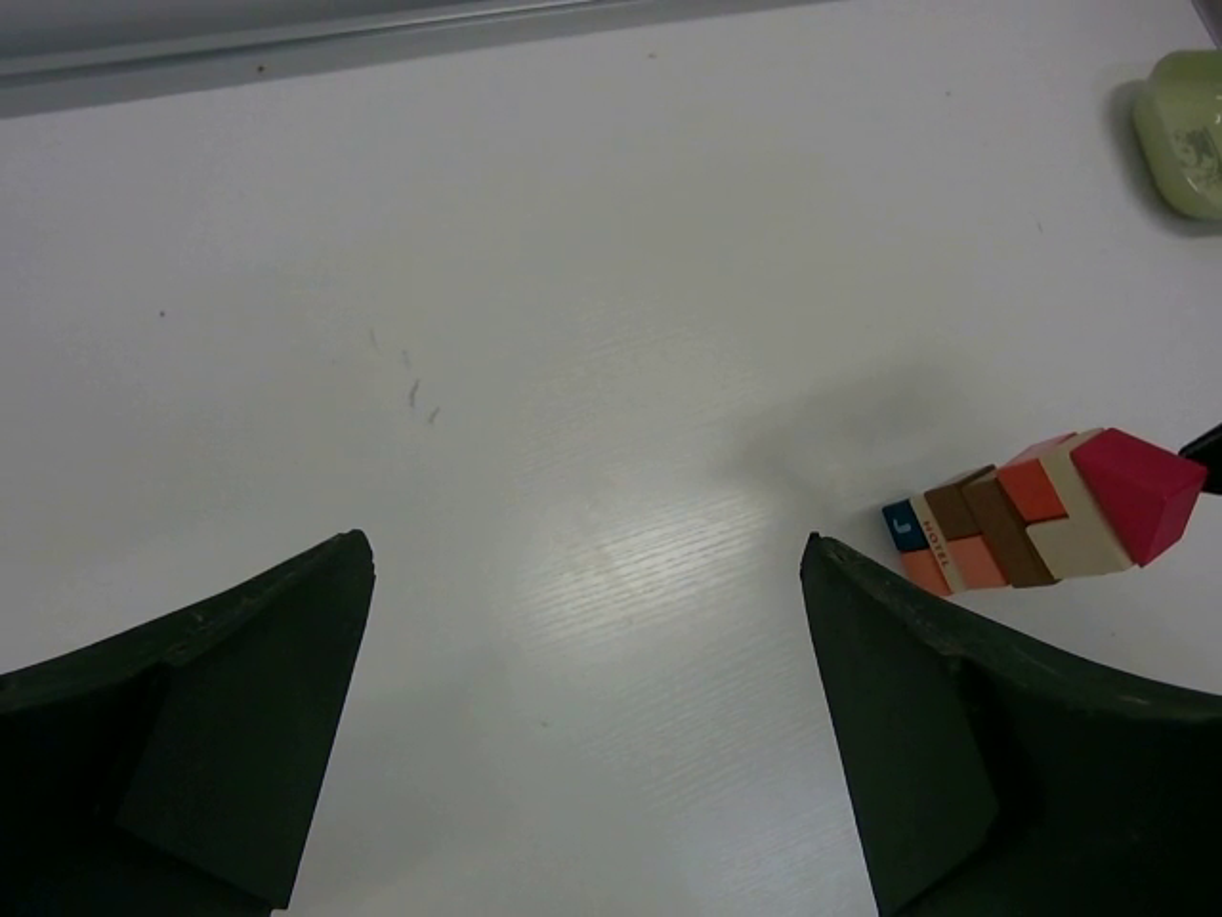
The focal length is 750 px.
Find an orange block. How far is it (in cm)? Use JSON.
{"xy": [974, 558], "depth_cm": 41.1}
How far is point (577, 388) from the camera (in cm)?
44.8
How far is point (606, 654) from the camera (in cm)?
41.4
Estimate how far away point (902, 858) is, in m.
0.100
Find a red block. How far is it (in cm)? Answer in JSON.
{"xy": [1142, 486], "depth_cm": 31.0}
